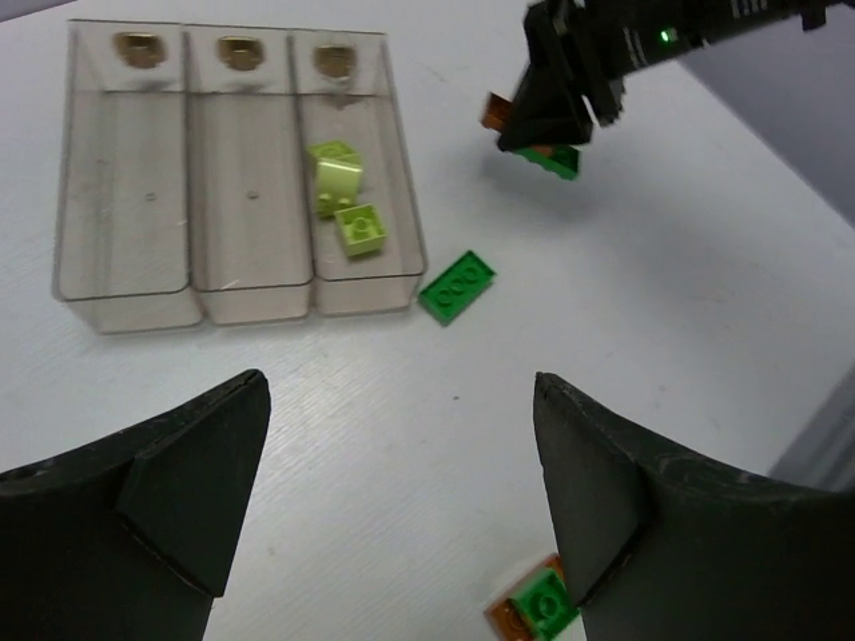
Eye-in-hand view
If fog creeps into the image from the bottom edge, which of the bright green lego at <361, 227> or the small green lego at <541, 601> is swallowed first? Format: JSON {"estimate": "the small green lego"}
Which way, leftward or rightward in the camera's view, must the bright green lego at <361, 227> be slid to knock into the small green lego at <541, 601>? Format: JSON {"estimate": "rightward"}
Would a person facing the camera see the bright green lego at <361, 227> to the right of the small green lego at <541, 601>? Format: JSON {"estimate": "yes"}
